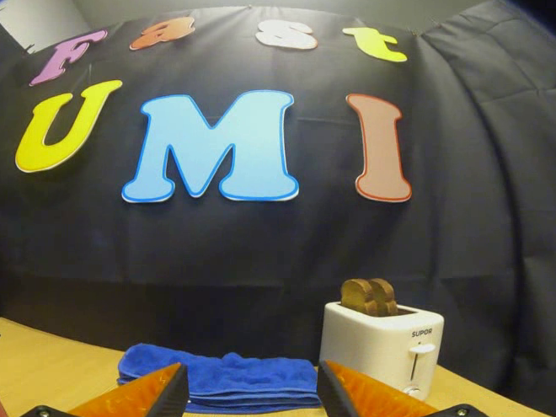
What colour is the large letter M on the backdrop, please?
Light blue

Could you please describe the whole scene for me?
A folded blue towel and a white toaster holding two slices of bread sit on a light wooden table. Behind them hangs a black backdrop with colourful letters reading "Fast UMI". The orange and black fingers of a gripper are visible at the bottom edge.

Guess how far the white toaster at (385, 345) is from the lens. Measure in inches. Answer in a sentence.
I'd estimate 10.6 inches.

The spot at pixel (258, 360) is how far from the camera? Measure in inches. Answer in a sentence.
It's roughly 16.7 inches from the lens.

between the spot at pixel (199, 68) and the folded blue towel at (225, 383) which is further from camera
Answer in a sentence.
The spot at pixel (199, 68) is the farther one.

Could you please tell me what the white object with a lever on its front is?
A toaster

